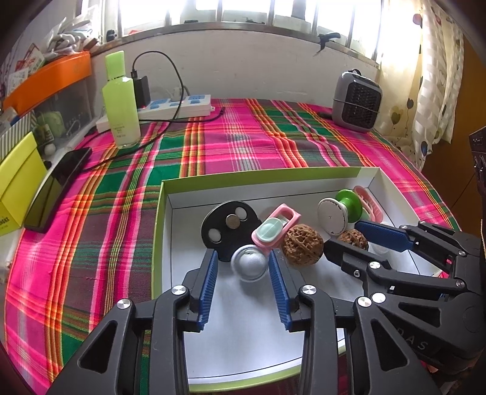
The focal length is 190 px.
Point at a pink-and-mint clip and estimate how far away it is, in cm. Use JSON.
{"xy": [267, 236], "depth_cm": 12.8}
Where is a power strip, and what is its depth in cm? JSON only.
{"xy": [196, 104], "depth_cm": 30.2}
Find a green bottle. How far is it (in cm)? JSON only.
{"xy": [118, 94], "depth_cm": 18.1}
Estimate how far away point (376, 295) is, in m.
0.065
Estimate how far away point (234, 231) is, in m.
0.130
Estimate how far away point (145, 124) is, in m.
0.296
